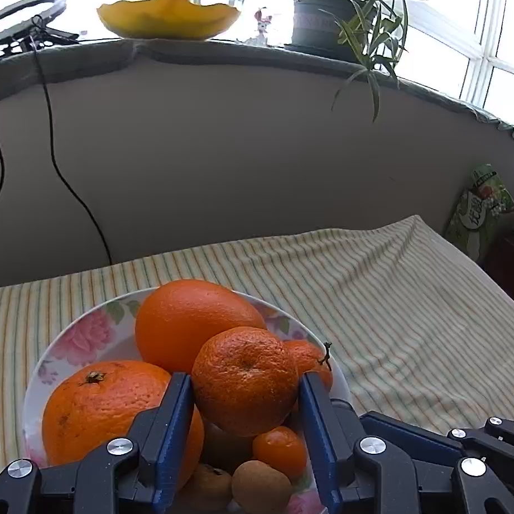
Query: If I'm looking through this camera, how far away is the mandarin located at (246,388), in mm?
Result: Roughly 104mm.
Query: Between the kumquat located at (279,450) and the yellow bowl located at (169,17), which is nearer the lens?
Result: The kumquat.
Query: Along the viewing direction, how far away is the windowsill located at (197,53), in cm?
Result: Roughly 31.8cm.
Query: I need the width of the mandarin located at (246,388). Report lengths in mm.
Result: Roughly 34mm.
